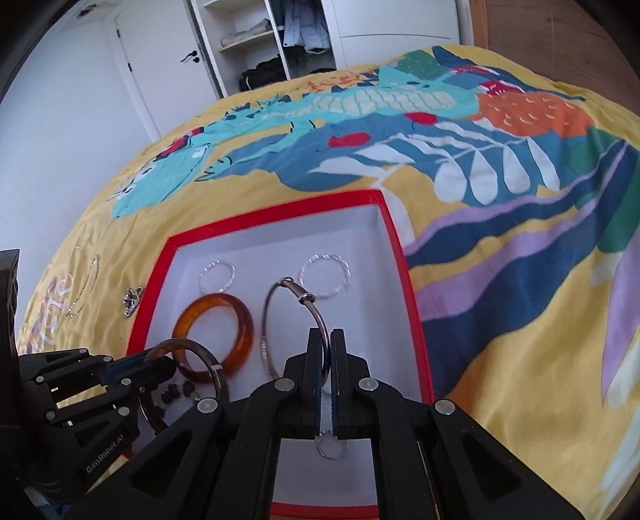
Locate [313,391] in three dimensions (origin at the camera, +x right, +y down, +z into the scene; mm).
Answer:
(-4, 40, 78)

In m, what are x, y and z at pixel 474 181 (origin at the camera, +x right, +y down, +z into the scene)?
(0.152, -0.094, 0.208)

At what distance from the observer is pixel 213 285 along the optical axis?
0.205 metres

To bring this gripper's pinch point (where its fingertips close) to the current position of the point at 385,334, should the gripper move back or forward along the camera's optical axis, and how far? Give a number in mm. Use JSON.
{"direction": "forward", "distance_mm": 19}

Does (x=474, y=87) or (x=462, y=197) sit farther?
(x=474, y=87)

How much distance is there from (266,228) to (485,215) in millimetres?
191

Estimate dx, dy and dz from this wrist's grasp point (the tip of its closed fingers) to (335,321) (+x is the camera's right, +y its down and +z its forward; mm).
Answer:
(5, -4, 34)

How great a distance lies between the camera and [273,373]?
149 millimetres

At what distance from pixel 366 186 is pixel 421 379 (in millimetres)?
181

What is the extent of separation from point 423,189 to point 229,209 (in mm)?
210

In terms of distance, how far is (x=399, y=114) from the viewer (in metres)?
0.340

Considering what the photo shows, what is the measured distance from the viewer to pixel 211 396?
0.143 m

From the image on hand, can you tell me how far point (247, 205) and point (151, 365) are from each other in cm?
19.3

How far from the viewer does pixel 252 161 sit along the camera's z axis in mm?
332

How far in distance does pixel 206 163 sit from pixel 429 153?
1.259 ft

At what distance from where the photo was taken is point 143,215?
1.105 ft

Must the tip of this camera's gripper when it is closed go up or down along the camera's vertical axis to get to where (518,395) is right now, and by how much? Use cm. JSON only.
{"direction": "down", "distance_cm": 3.3}

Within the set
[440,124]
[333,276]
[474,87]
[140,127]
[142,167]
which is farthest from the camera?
[140,127]

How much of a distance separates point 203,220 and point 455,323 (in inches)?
11.09

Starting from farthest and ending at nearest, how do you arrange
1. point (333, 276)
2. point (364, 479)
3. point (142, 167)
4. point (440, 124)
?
1. point (142, 167)
2. point (440, 124)
3. point (333, 276)
4. point (364, 479)

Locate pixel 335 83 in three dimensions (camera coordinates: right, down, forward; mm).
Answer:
(31, -611, 622)

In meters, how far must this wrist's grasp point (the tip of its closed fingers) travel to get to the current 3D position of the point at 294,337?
0.041

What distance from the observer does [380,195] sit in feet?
0.572

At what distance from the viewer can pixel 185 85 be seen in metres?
1.286

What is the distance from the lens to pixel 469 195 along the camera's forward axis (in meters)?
0.196

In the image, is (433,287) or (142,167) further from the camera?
(142,167)

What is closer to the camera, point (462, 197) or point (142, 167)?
point (462, 197)
